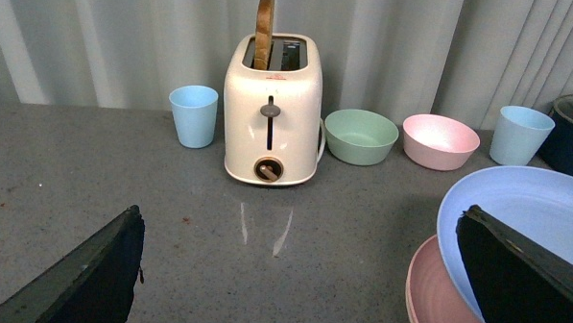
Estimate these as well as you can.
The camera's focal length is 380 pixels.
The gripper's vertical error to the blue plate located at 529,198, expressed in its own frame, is 19 cm down.
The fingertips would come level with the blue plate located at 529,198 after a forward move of 24 cm.
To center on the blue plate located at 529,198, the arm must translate right.
